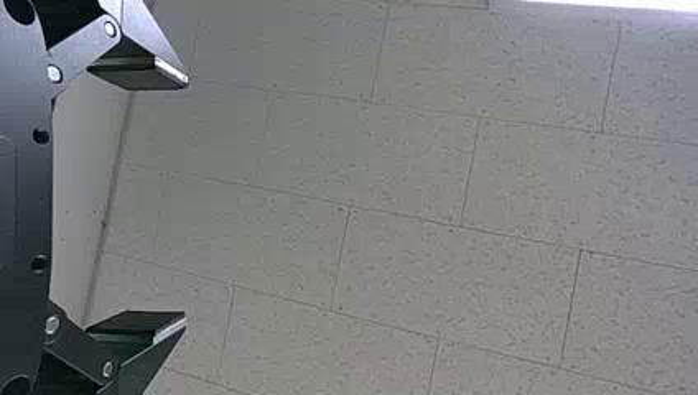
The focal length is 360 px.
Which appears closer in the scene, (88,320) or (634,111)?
(634,111)

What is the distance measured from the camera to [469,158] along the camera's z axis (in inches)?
36.93

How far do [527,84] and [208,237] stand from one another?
99.3 cm

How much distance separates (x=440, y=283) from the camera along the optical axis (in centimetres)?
93.2

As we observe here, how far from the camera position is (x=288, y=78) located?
1.05m

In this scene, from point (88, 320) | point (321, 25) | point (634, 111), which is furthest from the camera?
point (88, 320)

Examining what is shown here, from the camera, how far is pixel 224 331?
1.04 meters

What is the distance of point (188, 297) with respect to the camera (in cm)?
106.9

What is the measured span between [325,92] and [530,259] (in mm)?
713

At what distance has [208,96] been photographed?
1103 millimetres

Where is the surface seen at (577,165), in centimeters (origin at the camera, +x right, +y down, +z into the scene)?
(56.8, -8.9, 88.6)

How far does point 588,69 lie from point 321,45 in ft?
2.34

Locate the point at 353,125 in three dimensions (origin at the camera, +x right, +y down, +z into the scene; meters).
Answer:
(0.007, -0.212, 1.005)

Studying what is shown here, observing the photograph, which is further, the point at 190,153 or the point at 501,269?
the point at 190,153

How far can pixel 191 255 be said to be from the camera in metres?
1.08

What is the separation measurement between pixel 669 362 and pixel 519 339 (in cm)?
32.6

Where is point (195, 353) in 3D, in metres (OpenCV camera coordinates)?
(-0.463, 0.454, 1.052)

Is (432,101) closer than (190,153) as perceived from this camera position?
Yes

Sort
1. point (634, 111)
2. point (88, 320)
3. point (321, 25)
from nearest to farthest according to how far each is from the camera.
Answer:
point (634, 111) < point (321, 25) < point (88, 320)

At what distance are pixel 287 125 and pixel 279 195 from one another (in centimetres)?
20.4

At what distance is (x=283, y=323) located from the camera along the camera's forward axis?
1006mm

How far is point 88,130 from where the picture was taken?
3.413 feet

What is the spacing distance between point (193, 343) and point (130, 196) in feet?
1.66
